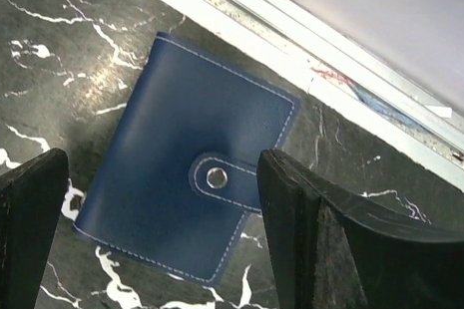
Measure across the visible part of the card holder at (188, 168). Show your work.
Real span: about 10.1 cm
Edge pixels: (146, 262), (233, 66)
Span in pixels = sqrt((233 - 146)^2 + (262 - 66)^2) = 214 px
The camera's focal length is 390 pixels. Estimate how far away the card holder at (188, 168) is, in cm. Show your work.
Distance from the camera = focal length * real span / span in pixels = 390 * 10.1 / 214 = 18.4 cm
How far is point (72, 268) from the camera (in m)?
0.20
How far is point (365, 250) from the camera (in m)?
0.07
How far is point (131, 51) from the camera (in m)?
0.20
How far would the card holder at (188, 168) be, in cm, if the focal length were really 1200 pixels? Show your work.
Distance from the camera = focal length * real span / span in pixels = 1200 * 10.1 / 214 = 56.6 cm
